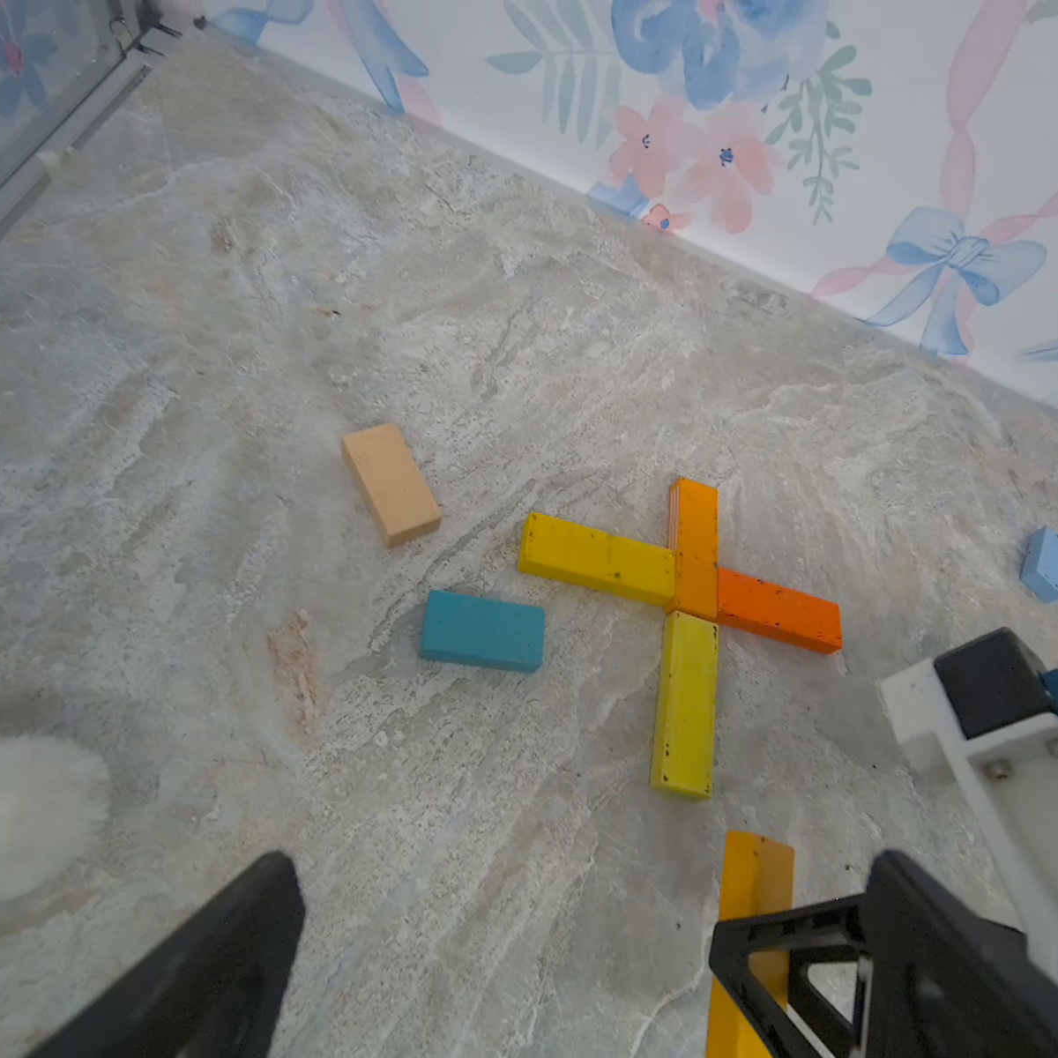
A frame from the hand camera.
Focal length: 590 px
- If a robot asked for the item further left, in the camera's view, chose wrongly, which did it take, the yellow block at pixel 572,553 or the orange block at pixel 760,607?
- The orange block
- Dragging the mouse pointer from the teal block at pixel 489,633 to the orange block at pixel 760,607 in this image, which way would it move, left or right?
- Right
